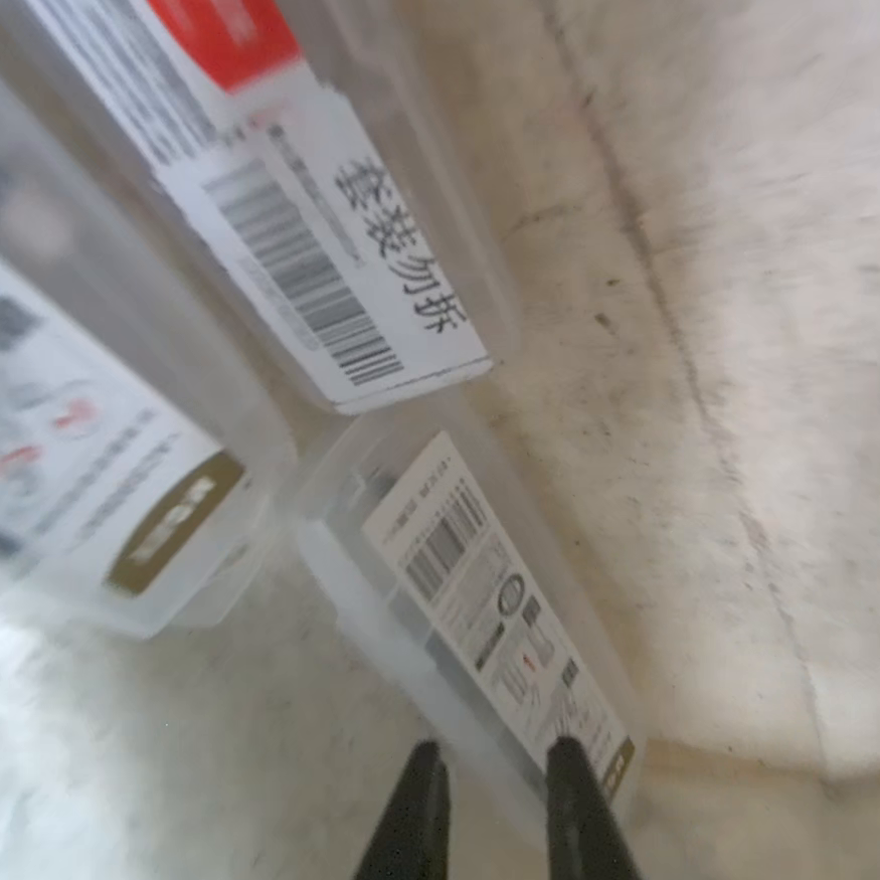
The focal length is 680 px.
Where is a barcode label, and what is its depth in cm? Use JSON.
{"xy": [265, 218], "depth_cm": 8.7}
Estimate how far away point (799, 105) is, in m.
0.080
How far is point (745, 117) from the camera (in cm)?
8.3
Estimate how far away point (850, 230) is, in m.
0.088
